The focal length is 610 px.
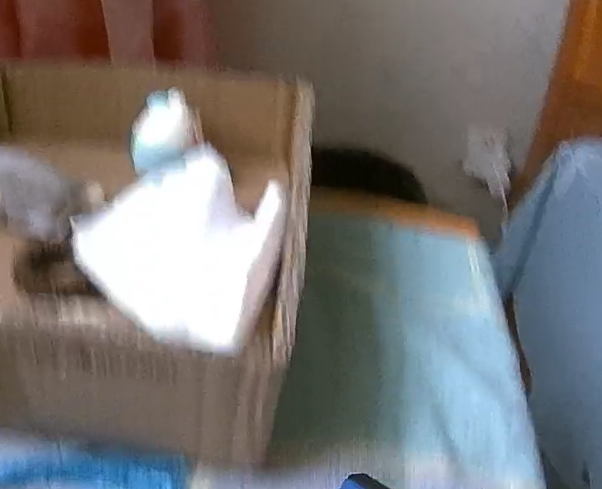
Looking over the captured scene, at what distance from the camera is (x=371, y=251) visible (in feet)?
1.272

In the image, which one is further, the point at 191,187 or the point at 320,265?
the point at 320,265

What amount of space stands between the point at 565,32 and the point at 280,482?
3.062 feet

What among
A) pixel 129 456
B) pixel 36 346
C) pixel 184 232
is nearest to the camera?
pixel 36 346

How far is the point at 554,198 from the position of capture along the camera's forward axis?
0.927m

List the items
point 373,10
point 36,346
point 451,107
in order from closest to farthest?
point 36,346
point 373,10
point 451,107

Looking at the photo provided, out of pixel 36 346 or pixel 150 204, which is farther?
pixel 150 204

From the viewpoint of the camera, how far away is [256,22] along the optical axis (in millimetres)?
1024

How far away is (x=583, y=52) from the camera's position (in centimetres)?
86.0

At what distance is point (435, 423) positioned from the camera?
28.7 centimetres

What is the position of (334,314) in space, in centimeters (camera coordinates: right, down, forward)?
(1.8, 3.7, 33.7)

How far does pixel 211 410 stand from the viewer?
8.63 inches

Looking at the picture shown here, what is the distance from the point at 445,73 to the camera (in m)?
1.080

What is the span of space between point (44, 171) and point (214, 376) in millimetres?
198

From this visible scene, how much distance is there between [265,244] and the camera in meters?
0.295

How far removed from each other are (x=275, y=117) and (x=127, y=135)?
0.104m

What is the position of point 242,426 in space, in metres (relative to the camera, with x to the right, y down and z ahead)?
(-0.021, 0.067, 0.223)

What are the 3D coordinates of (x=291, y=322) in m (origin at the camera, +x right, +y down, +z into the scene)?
(-0.003, 0.028, 0.221)

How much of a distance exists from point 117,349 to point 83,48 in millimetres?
555

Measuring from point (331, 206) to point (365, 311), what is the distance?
0.103m

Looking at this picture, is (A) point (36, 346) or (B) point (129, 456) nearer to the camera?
(A) point (36, 346)

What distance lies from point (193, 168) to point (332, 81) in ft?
2.649

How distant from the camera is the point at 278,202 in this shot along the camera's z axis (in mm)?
303
